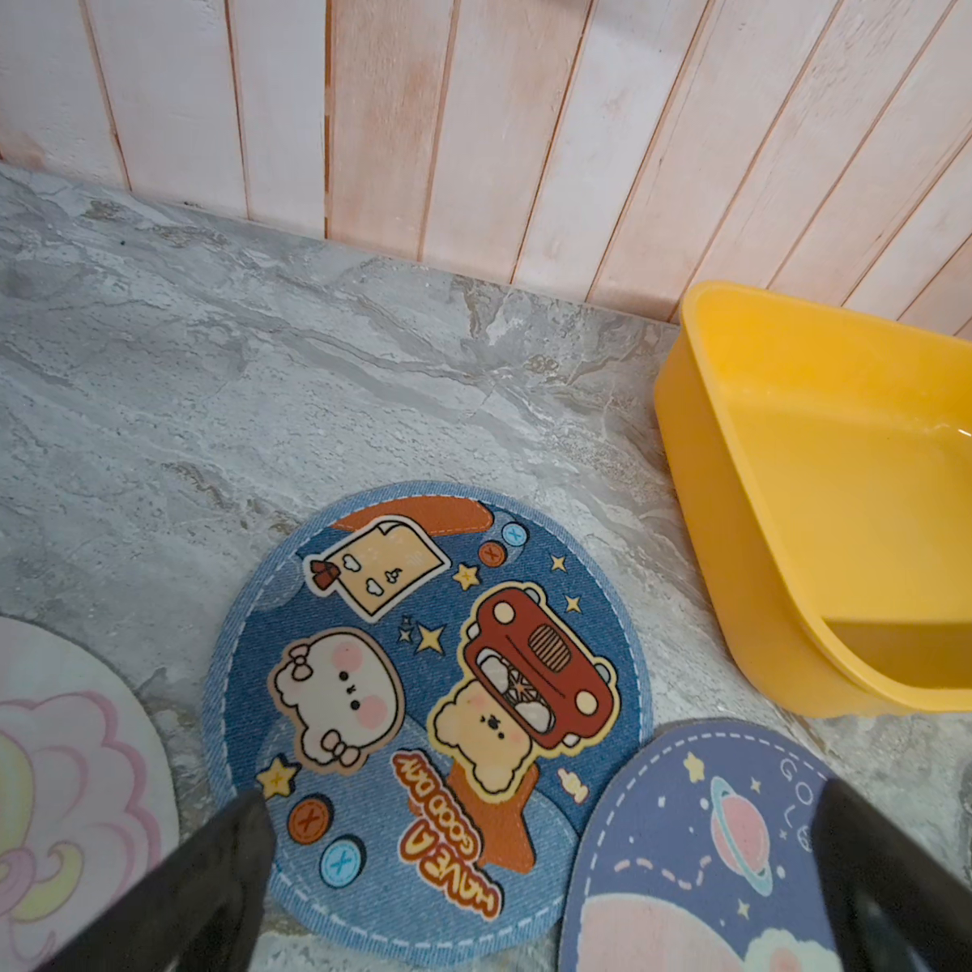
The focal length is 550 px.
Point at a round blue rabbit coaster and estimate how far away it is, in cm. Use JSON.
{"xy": [429, 714], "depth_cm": 21.7}
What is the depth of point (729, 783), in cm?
24.0
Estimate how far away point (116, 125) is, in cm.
32.4
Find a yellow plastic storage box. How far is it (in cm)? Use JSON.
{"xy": [910, 500], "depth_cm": 39.0}
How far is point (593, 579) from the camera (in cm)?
27.6
